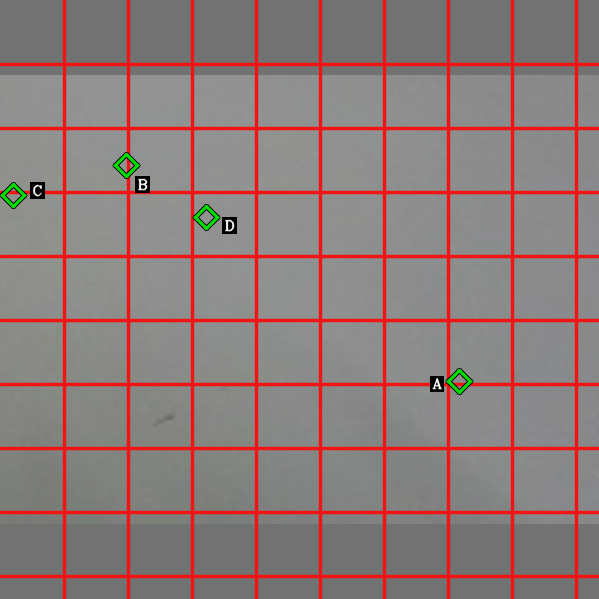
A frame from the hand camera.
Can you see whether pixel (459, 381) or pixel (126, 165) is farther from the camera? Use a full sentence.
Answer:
Checking pixel (459, 381) against pixel (126, 165), the farther from the camera turns out to be pixel (126, 165).
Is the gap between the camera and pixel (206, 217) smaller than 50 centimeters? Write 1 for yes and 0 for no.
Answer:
1
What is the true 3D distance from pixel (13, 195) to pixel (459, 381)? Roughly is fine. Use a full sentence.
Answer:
Pixel (13, 195) and pixel (459, 381) are 16 centimeters apart.
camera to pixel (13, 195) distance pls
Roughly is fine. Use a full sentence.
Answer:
The distance between the lens and pixel (13, 195) is 21 centimeters.
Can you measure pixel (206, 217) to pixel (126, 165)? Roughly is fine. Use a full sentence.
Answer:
Pixel (126, 165) lies at a distance from pixel (206, 217) of about 4 centimeters.
